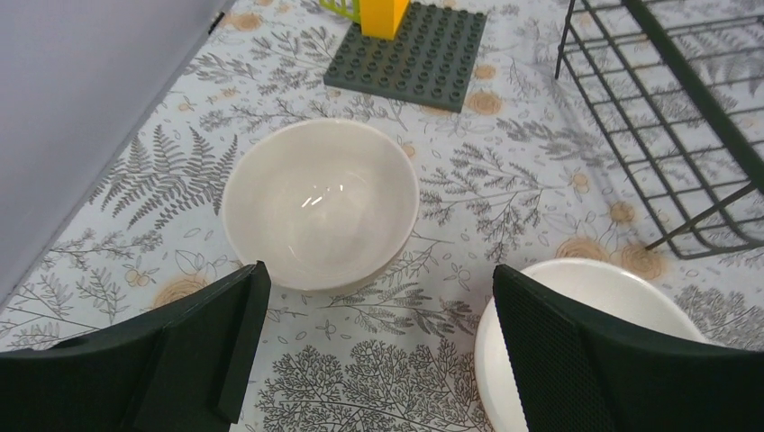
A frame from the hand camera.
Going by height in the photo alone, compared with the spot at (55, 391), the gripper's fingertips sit higher.
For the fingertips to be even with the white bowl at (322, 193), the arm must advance 11.5 centimetres.
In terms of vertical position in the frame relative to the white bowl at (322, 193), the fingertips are further down.
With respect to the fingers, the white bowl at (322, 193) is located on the left.
